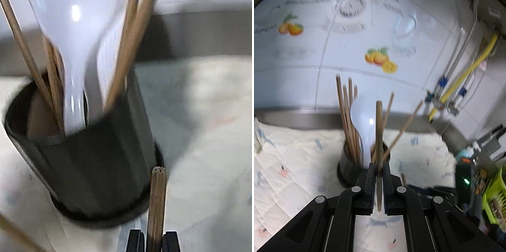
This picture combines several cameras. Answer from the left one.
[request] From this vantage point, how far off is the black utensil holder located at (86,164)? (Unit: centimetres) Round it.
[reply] 18
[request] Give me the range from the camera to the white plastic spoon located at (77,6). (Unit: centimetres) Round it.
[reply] 20
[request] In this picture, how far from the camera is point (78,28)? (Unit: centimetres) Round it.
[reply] 20
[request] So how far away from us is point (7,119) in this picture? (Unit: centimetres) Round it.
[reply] 19
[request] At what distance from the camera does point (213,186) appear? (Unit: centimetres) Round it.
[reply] 23
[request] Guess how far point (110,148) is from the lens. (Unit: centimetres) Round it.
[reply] 18
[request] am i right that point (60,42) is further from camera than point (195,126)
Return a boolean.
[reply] false
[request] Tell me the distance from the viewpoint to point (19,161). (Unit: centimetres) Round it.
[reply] 32
